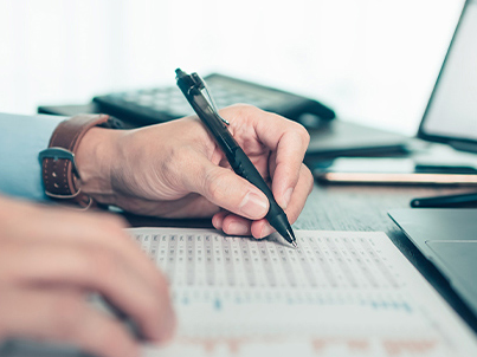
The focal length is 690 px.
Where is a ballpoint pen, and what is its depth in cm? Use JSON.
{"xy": [230, 147], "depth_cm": 40.8}
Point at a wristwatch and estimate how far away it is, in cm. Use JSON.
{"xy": [65, 157], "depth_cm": 45.4}
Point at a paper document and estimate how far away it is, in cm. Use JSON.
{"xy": [258, 351], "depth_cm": 27.0}
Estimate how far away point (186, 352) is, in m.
0.267
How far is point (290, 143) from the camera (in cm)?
43.0
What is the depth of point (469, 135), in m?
0.568
